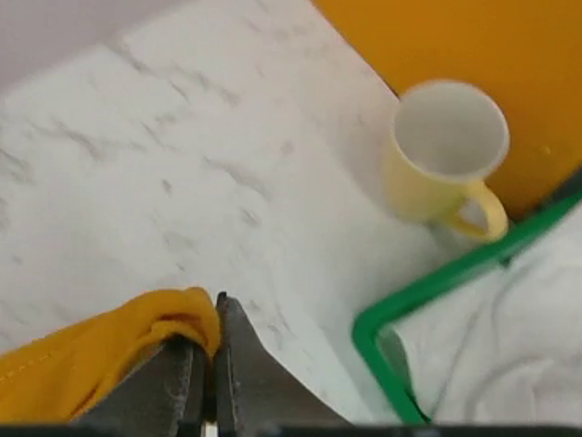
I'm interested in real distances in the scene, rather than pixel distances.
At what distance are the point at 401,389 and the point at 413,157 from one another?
189 millimetres

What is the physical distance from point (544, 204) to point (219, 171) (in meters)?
0.269

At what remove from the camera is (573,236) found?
47.8 cm

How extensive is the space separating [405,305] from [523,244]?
0.335 ft

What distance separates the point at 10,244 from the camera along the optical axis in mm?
513

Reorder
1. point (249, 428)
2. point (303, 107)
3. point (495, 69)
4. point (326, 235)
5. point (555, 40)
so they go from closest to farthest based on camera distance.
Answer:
point (249, 428) < point (555, 40) < point (495, 69) < point (326, 235) < point (303, 107)

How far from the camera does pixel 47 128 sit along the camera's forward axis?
56.1 cm

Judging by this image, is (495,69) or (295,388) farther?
(495,69)

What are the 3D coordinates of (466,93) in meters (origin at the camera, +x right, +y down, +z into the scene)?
(0.124, -0.090, 0.464)

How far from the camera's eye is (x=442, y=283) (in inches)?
17.66

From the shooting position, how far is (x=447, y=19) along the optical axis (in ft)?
1.615

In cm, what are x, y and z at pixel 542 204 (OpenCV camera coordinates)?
(20.1, -1.1, 52.5)

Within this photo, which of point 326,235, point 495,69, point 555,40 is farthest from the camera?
point 326,235

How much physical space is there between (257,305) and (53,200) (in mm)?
204

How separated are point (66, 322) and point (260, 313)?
0.158m

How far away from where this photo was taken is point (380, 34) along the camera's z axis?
0.564m

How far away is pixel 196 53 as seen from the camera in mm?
599

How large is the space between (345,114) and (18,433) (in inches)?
21.85

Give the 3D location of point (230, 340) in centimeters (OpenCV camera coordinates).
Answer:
(-1.1, 2.2, 11.2)

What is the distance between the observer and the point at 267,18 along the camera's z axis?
2.025 feet

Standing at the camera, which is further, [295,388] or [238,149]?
[238,149]

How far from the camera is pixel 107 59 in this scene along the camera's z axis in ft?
1.949

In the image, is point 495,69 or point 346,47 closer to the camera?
point 495,69
